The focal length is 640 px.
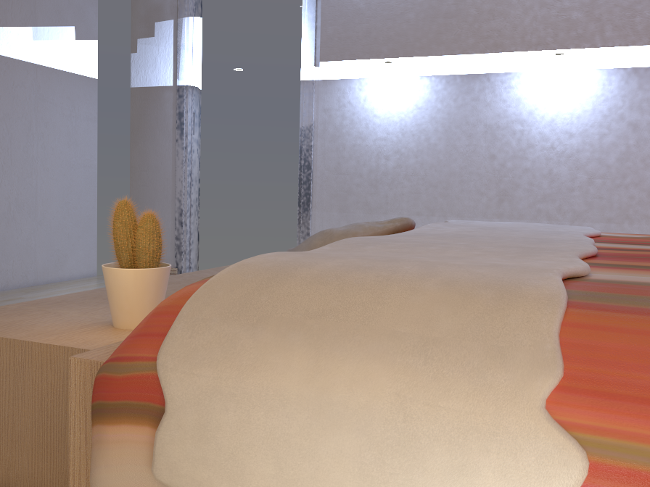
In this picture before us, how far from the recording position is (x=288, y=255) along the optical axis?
0.98 m

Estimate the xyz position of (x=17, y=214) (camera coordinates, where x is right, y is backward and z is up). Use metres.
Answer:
(-1.77, -3.75, 0.17)

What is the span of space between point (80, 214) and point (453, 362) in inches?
154

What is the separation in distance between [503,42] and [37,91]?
2682 mm

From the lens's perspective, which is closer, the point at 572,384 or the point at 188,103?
the point at 572,384

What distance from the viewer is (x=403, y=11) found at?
11.7 feet

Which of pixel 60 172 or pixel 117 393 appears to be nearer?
pixel 117 393

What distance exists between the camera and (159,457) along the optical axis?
80 cm

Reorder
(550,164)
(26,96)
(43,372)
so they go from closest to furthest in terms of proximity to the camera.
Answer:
(43,372) → (550,164) → (26,96)

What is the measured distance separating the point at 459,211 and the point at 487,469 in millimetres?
3181

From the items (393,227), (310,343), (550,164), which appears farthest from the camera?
(550,164)

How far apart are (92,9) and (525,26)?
107 inches

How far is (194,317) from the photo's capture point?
839mm

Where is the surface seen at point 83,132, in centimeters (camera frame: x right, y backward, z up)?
(-155, -418, 72)

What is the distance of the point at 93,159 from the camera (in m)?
4.28

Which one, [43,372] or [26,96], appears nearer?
[43,372]

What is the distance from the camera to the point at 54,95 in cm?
394

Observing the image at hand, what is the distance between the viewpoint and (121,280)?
4.40ft

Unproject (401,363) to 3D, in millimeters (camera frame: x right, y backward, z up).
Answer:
(86, -719, -134)

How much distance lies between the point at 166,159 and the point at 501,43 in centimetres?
238

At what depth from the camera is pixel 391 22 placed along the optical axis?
11.8ft

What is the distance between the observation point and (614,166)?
3405mm

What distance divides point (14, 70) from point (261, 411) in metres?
3.57
